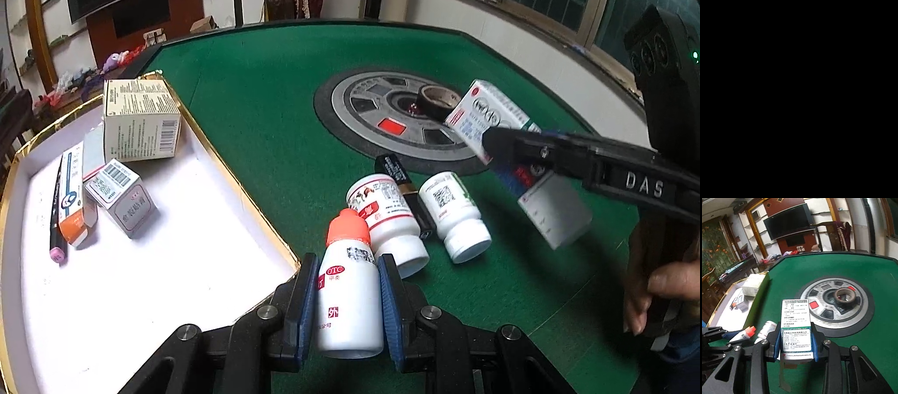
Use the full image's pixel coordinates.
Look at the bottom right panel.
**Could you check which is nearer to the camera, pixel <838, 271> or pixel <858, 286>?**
Pixel <858, 286>.

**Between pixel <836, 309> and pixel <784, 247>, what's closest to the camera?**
Pixel <836, 309>.

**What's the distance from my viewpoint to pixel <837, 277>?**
About 12.4 inches.

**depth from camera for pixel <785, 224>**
About 69.7 inches.

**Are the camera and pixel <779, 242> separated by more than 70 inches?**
Yes.

